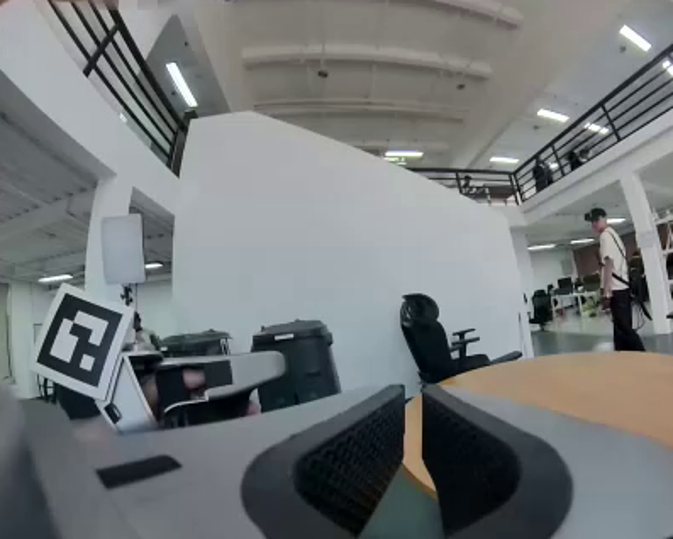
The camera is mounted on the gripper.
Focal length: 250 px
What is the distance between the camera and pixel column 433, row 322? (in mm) Maybe 1381 mm.
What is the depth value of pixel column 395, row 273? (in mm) Approximately 2715 mm.
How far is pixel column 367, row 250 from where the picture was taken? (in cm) It's roughly 274.8 cm from the lens.
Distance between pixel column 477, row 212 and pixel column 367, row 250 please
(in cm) Approximately 161.0 cm.
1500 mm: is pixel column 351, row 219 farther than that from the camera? yes
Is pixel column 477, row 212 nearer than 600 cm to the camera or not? yes
